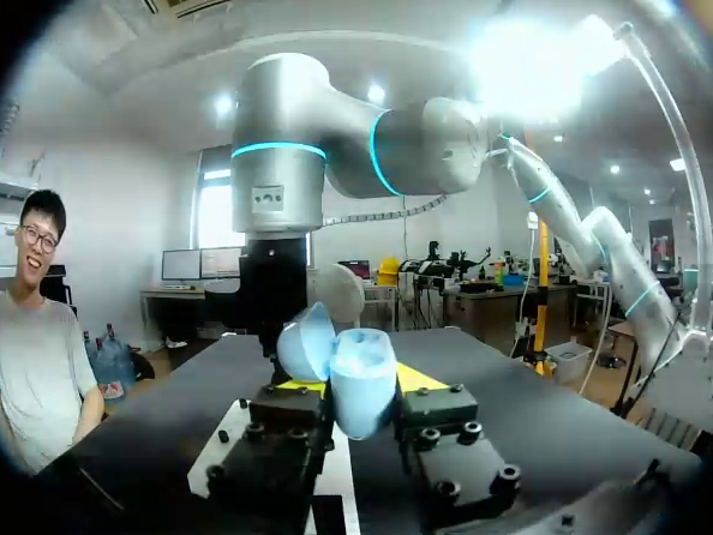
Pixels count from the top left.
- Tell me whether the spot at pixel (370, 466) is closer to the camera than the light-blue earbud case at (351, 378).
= no
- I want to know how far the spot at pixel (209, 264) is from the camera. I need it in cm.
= 235.7
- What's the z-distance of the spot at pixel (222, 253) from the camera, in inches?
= 94.3
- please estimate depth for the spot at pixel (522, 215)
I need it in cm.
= 278.7
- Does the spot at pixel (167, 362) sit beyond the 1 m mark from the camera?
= yes
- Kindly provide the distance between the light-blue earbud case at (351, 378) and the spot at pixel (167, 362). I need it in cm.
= 272.2
